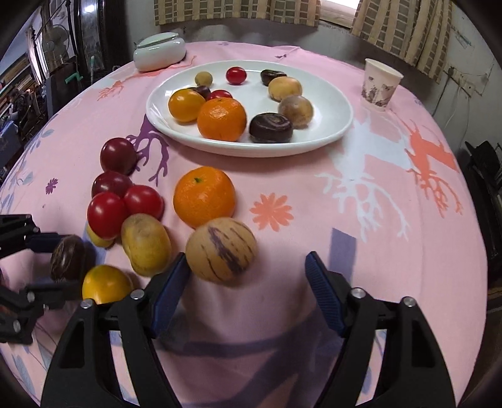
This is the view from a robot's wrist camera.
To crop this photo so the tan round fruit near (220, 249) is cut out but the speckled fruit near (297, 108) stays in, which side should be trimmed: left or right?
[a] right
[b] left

b

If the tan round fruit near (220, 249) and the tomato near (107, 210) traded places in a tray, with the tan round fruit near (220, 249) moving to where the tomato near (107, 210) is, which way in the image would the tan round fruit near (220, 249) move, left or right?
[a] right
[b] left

b

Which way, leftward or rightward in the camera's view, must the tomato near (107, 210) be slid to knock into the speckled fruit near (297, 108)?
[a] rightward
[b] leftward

a

